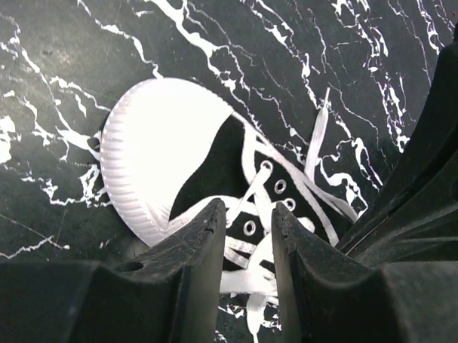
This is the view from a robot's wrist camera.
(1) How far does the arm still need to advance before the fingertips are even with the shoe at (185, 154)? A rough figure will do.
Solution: Approx. 3 cm.
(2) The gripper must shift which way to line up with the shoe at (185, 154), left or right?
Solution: I'm going with left.
